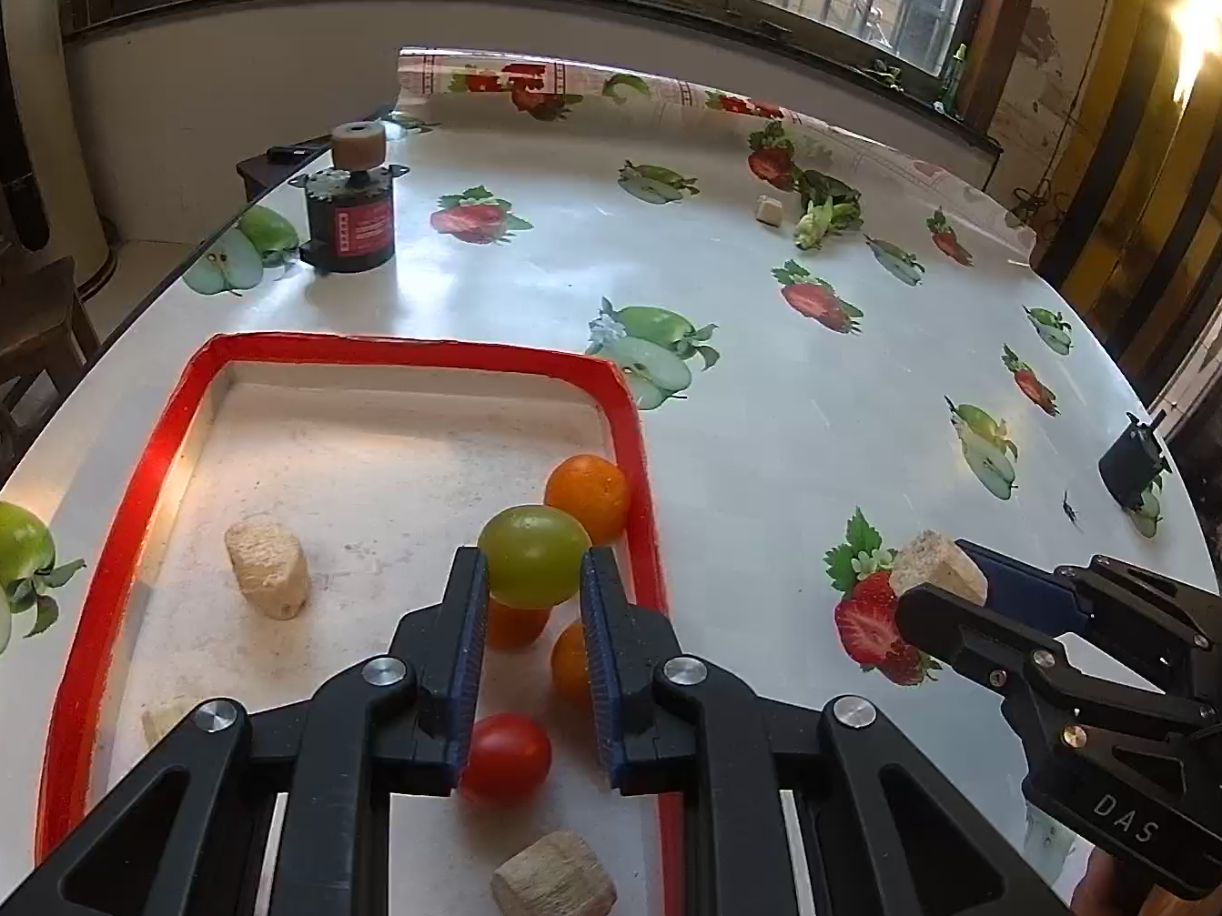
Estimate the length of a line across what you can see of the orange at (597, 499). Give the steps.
Physical size ≈ 3.4 cm
Opposite edges: (558, 465), (625, 522)
Apparent size = √((625 − 558)² + (522 − 465)²) = 88 px
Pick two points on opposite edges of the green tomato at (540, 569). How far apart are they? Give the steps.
Physical size ≈ 2.5 cm
Opposite edges: (525, 506), (550, 606)
Apparent size = √((550 − 525)² + (606 − 506)²) = 103 px
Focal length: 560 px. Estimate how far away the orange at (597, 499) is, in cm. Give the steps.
Distance from the camera = focal length × physical size / apparent size = 560 × 3.4 / 88 = 21.6 cm
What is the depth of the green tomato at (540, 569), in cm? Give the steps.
Distance from the camera = focal length × physical size / apparent size = 560 × 2.5 / 103 = 13.6 cm
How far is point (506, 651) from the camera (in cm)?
19.2
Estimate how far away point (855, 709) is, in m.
0.07
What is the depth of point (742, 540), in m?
0.24
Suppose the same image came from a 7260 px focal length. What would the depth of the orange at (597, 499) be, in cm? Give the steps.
Distance from the camera = focal length × physical size / apparent size = 7260 × 3.4 / 88 = 280.5 cm
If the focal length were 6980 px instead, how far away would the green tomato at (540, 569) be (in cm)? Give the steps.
Distance from the camera = focal length × physical size / apparent size = 6980 × 2.5 / 103 = 169.4 cm
